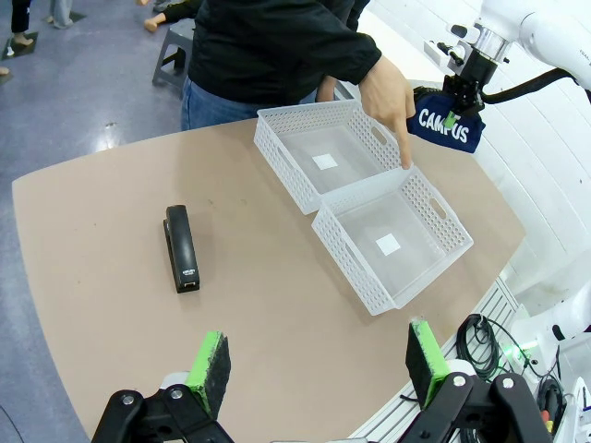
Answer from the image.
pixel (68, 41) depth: 1.787 m.
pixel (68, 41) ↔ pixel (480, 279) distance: 2.943 m.
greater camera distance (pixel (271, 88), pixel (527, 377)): Pixel (527, 377).
